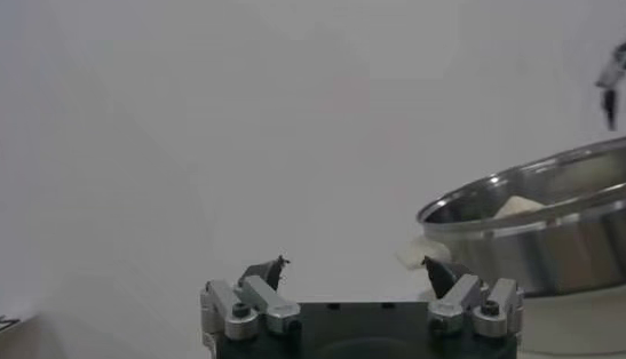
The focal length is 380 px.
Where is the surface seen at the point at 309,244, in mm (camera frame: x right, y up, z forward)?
(-6, -123, 723)

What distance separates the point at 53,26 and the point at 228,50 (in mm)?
300

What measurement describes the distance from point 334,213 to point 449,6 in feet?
1.576

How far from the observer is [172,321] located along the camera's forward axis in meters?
0.704

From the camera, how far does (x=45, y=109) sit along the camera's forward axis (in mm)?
682

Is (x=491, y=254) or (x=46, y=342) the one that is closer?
(x=491, y=254)

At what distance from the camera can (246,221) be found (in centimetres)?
71.1

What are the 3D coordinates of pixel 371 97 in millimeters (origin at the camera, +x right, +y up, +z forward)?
(115, 160, 731)

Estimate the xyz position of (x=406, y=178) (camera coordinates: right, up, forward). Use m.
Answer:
(0.188, 0.001, 0.744)

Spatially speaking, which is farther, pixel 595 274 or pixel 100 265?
pixel 100 265

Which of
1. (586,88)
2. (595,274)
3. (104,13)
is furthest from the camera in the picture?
(586,88)

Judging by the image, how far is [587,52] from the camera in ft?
2.662

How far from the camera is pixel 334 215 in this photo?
0.726 meters

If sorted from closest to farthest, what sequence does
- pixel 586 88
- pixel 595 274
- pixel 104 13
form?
1. pixel 595 274
2. pixel 104 13
3. pixel 586 88

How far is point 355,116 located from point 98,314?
0.597 m

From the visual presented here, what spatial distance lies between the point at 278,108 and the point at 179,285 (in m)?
0.374

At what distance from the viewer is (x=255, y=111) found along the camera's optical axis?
70.6 cm

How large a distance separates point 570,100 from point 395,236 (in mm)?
507

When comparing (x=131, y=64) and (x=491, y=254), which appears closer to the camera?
(x=491, y=254)

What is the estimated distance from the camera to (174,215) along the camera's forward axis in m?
0.701

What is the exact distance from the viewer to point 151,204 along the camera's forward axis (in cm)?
69.8

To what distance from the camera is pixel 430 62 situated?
0.748 meters

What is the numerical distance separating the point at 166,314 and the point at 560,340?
0.633m
